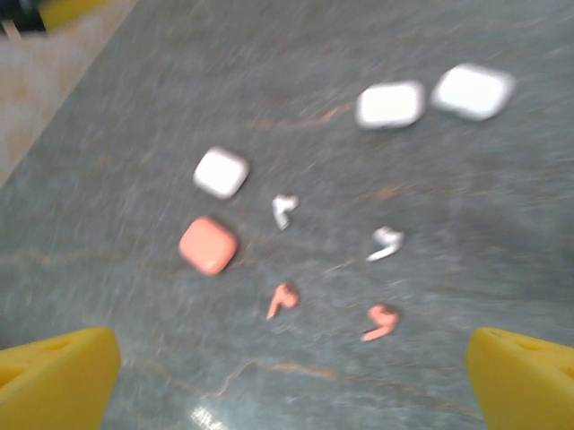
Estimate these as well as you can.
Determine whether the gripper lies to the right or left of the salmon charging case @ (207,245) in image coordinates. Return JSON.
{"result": "right"}
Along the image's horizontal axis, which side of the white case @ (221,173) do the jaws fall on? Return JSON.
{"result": "right"}
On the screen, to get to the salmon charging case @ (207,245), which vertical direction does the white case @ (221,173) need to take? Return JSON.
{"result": "down"}
